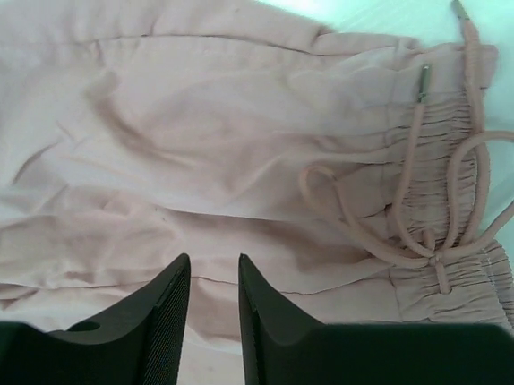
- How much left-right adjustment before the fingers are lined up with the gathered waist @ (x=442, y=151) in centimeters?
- Around 11.8 cm right.
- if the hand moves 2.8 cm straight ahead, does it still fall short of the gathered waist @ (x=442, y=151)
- Yes.
